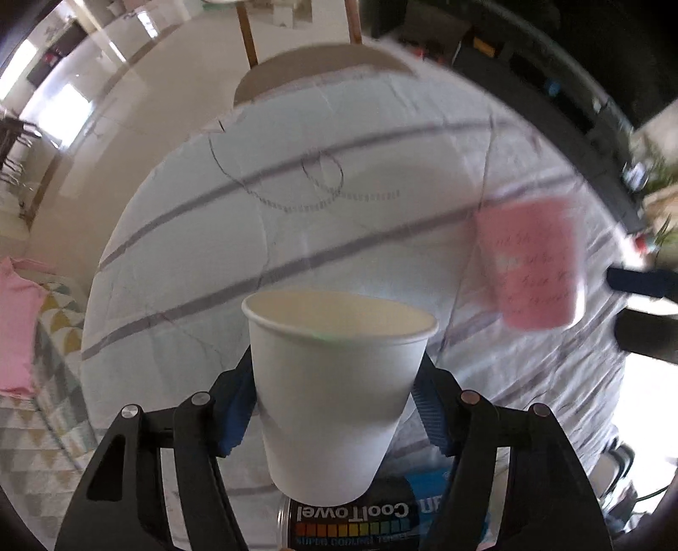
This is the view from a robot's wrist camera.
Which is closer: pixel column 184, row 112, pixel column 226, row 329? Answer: pixel column 226, row 329
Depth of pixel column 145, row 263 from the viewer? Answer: 14.4 centimeters
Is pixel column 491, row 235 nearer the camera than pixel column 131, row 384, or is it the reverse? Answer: pixel column 491, row 235
